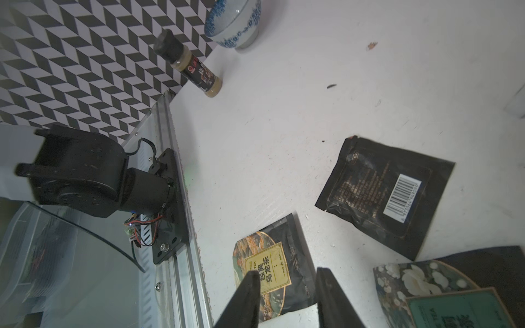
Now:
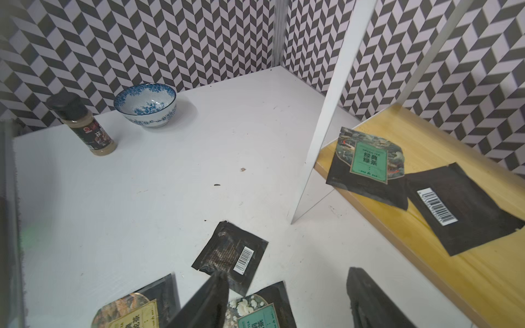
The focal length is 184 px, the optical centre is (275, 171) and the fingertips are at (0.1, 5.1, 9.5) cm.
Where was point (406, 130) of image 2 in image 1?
out of view
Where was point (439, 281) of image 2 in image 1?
out of view
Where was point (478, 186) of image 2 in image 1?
out of view
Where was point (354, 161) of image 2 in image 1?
out of view
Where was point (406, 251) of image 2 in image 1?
out of view
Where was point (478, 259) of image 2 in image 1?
out of view
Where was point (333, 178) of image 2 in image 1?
out of view
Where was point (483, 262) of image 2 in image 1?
out of view
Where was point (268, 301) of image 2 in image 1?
[479, 282]
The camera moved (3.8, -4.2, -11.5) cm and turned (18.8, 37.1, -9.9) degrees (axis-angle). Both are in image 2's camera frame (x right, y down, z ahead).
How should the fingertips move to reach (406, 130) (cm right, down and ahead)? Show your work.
In image 1: out of view, so can't triangulate
Estimated depth: about 23.8 cm
Right of the camera: about 16.9 cm
Down from the camera: about -5.0 cm
From the fingertips = (right, down, depth) - fingertips = (16.9, -5.0, 23.8) - (0.1, 5.1, 9.5) = (16.8, -10.1, 14.3) cm
Between the fingers? no
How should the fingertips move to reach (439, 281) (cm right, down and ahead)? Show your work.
In image 1: out of view, so can't triangulate
Estimated depth: about 14.0 cm
Right of the camera: about 12.5 cm
Down from the camera: about 7.9 cm
From the fingertips = (right, down, depth) - fingertips = (12.5, 7.9, 14.0) - (0.1, 5.1, 9.5) = (12.4, 2.8, 4.5) cm
Between the fingers? no
